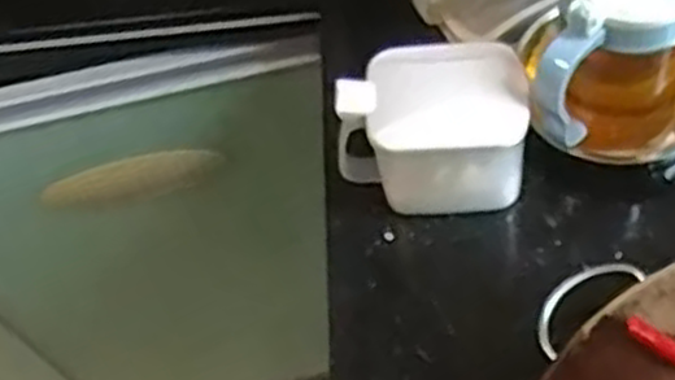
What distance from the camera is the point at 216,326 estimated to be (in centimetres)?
117.7

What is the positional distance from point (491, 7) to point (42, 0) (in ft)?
1.19

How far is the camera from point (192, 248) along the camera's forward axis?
3.419 ft

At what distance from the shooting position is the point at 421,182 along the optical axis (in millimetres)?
571

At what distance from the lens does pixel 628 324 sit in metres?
0.48

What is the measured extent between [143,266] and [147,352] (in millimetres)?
187

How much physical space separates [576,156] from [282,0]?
264 millimetres

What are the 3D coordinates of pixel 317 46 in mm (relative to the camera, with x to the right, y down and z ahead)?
(-15, -114, 752)

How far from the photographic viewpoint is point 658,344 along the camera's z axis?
0.47m

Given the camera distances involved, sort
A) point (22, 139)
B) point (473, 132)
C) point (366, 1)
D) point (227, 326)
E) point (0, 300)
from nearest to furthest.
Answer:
1. point (473, 132)
2. point (366, 1)
3. point (22, 139)
4. point (0, 300)
5. point (227, 326)

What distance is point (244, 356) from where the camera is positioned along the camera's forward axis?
1251 mm

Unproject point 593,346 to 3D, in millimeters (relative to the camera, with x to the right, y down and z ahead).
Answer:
(133, 82, 476)

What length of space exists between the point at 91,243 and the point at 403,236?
48.5 cm

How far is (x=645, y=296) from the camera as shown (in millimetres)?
491

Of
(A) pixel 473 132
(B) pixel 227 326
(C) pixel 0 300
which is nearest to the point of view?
(A) pixel 473 132

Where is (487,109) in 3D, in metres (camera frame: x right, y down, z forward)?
(0.085, -0.045, 0.526)

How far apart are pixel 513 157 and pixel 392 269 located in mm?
101

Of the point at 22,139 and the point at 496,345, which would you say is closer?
the point at 496,345

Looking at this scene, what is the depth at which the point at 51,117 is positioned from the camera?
30.90 inches

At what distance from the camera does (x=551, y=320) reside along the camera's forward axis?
524 mm

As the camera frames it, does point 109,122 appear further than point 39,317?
No

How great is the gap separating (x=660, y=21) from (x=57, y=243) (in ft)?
2.19

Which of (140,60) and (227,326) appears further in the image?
(227,326)
